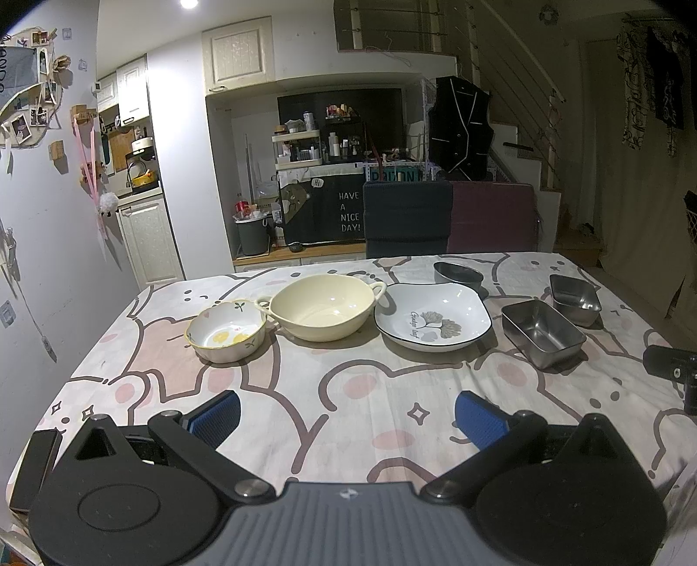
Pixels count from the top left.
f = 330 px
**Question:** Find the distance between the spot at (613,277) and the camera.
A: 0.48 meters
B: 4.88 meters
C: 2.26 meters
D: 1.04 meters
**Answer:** C

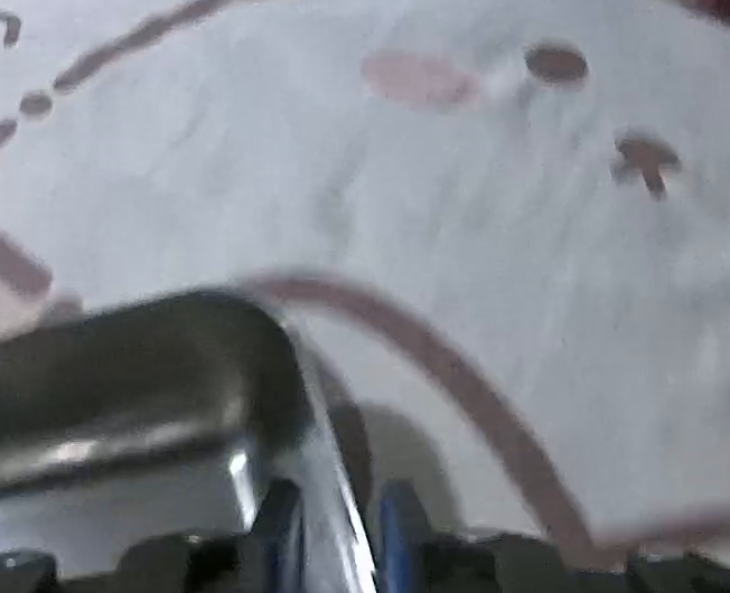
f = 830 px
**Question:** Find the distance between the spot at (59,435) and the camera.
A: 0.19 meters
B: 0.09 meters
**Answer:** A

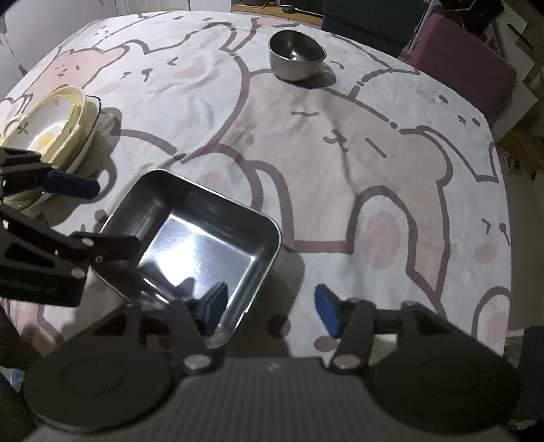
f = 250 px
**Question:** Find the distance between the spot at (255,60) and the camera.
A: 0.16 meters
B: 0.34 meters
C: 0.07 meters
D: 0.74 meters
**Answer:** B

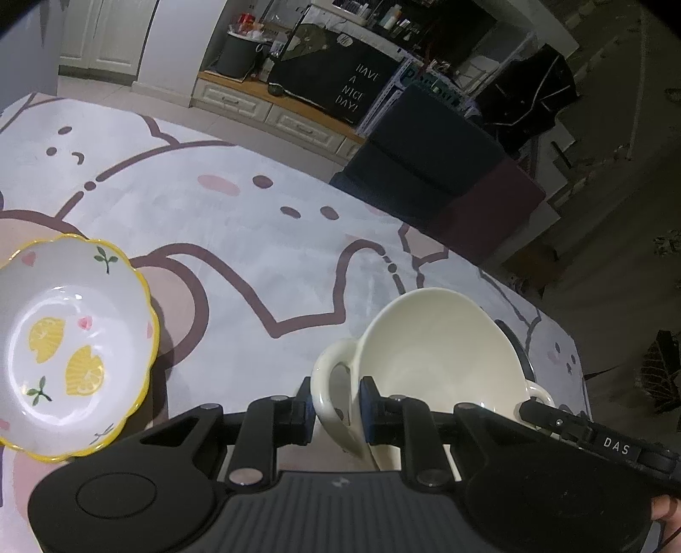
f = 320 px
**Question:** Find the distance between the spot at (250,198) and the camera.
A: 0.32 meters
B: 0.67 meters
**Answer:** A

